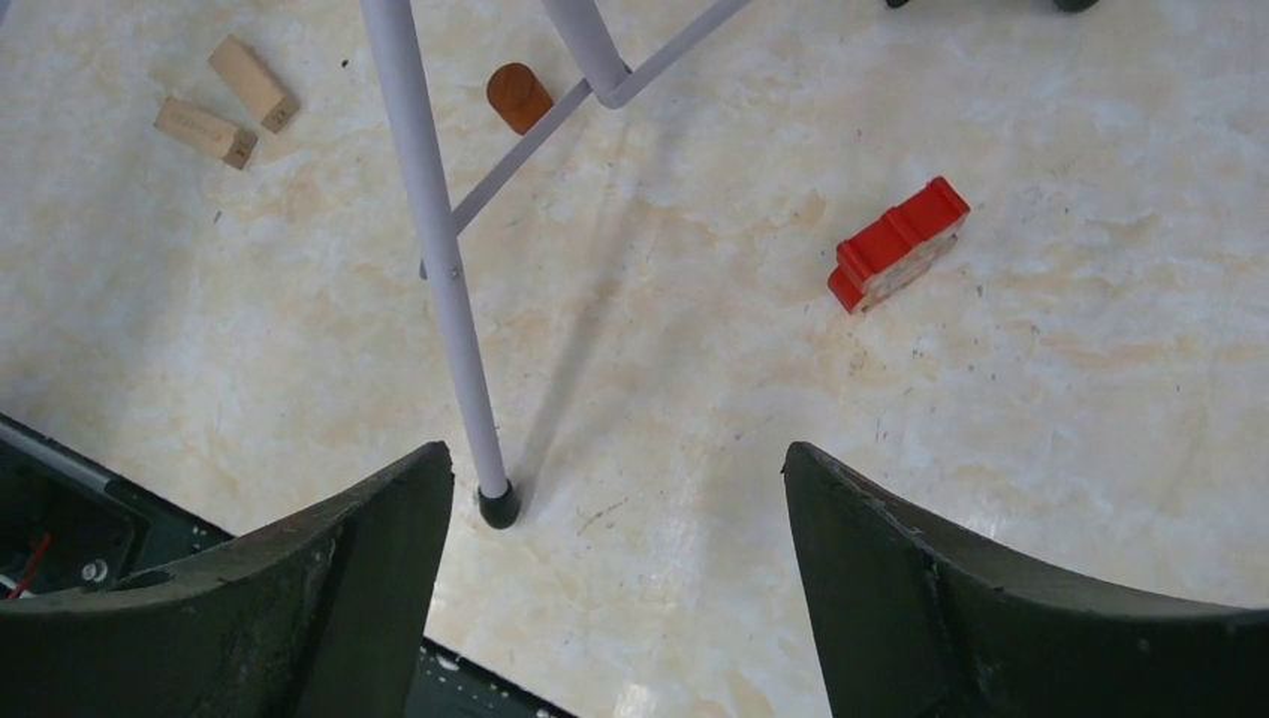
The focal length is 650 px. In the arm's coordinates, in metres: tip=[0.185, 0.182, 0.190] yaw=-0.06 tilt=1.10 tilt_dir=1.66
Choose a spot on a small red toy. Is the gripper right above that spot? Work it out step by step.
Small red toy: at (888, 255)
Where the gripper would land: (726, 480)
Offset right in the image ≈ 0.074 m
Offset up in the image ≈ 0.083 m
Image right, in the arm's axes = (cos(yaw), sin(yaw)) = (cos(-0.06), sin(-0.06)) = (0.998, -0.060)
Image up, in the arm's axes = (-sin(yaw), cos(yaw)) = (0.060, 0.998)
Move = offset right × image right + offset up × image up = 0.074 × (0.998, -0.060) + 0.083 × (0.060, 0.998) = (0.079, 0.078) m
Target = tip + move = (0.185, 0.182) + (0.079, 0.078) = (0.264, 0.260) m
Length of the move = √(0.079² + 0.078²) = 0.111 m
Lined up (within 0.02 m)? 0.111 ≥ 0.02, so no
